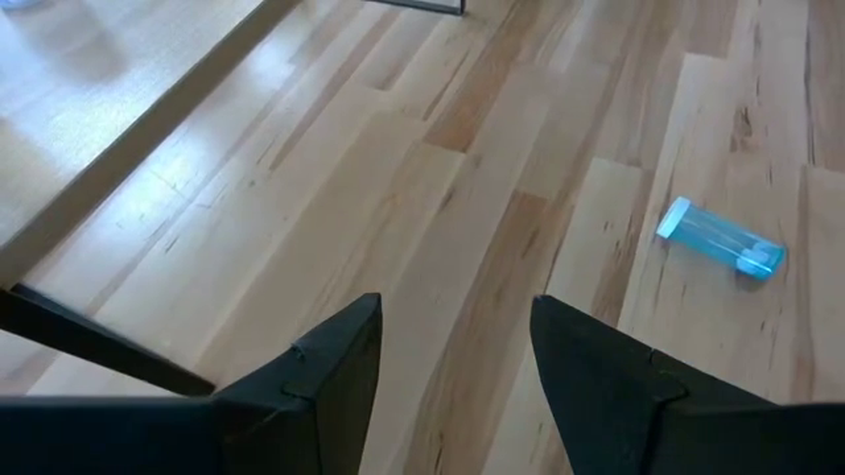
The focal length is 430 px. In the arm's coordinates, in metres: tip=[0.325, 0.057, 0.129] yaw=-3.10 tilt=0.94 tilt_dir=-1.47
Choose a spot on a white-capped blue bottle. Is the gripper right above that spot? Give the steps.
White-capped blue bottle: pixel (691, 226)
Where the gripper would land: (470, 422)
Gap right in the picture: about 0.139 m
Gap up in the picture: about 0.104 m
Picture right, in the arm's axes = (cos(yaw), sin(yaw)) = (cos(-3.10), sin(-3.10)) = (-0.999, -0.042)
Picture up, in the arm's axes = (-sin(yaw), cos(yaw)) = (0.042, -0.999)
Move = gap right * picture right + gap up * picture up = 0.139 * (-0.999, -0.042) + 0.104 * (0.042, -0.999) = (-0.134, -0.110) m
New position = tip + move = (0.325, 0.057) + (-0.134, -0.110) = (0.191, -0.053) m
Length of the move = sqrt((-0.134)^2 + (-0.110)^2) = 0.173 m
Lined up (within 0.02 m)? 0.173 >= 0.02, so no
